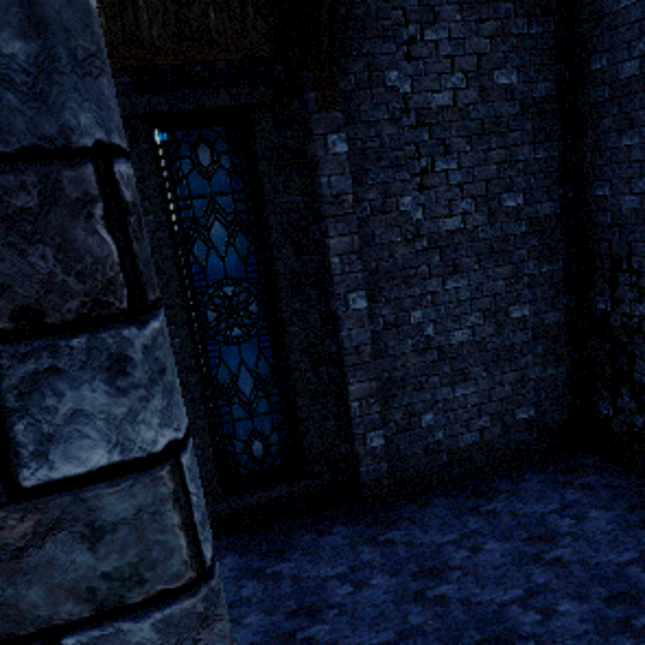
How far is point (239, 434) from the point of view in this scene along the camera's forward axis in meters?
9.57

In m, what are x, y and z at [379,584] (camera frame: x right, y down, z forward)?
(0.66, 3.03, 7.67)

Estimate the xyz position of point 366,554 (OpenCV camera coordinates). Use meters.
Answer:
(0.56, 2.92, 8.41)

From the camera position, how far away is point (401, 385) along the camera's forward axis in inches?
381

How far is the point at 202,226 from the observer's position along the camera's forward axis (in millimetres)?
9119

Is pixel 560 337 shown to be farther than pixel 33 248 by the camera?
Yes

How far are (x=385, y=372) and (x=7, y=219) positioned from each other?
8848 millimetres

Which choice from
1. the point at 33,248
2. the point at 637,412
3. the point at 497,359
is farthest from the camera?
the point at 497,359

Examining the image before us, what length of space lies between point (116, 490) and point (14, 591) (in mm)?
188

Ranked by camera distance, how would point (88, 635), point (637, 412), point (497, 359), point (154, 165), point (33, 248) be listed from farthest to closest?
point (497, 359)
point (637, 412)
point (154, 165)
point (88, 635)
point (33, 248)

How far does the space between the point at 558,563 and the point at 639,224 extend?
14.3ft

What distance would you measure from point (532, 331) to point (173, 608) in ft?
32.1

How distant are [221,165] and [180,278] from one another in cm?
150

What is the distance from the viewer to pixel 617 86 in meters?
8.95

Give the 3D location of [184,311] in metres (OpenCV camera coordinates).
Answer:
(-1.69, -0.08, 8.92)

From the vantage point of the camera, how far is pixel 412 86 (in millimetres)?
9224

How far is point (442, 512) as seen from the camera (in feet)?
30.3

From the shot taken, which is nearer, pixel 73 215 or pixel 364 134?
pixel 73 215

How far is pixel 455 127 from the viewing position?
9.46m

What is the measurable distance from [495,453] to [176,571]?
9841mm

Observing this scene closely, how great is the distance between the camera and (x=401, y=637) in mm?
6649

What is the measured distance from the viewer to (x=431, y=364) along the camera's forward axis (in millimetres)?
9775
